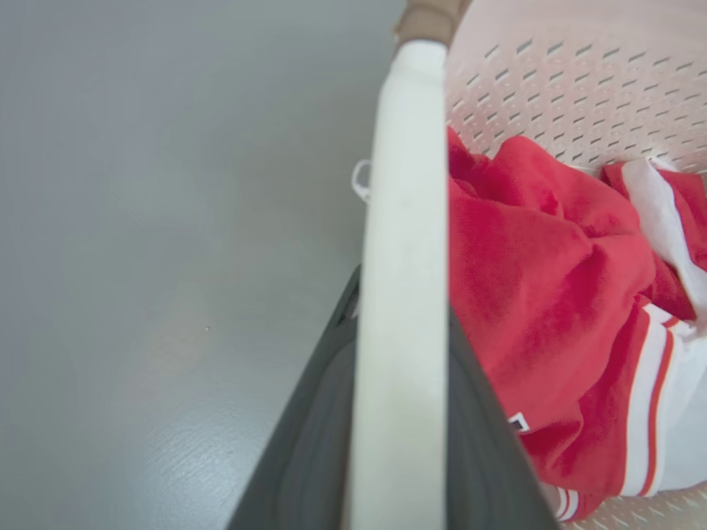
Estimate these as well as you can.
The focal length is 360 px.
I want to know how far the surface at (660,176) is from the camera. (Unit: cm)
19.2 centimetres.
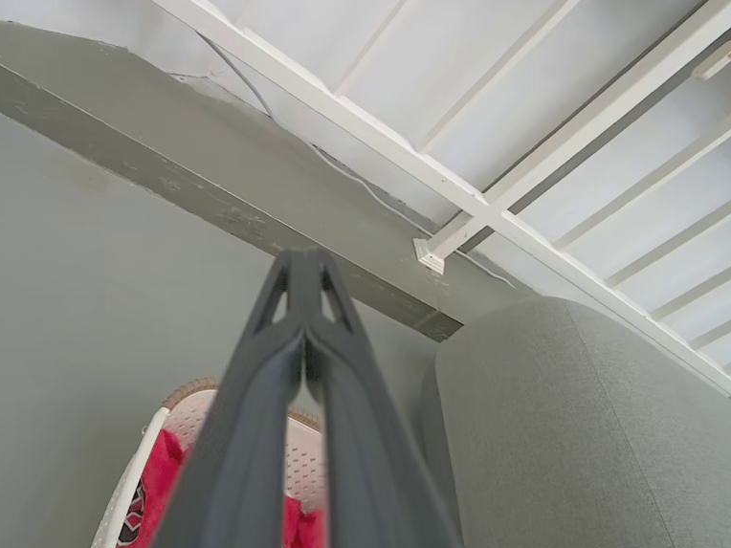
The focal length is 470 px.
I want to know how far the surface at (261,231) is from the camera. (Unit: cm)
78.9 centimetres.
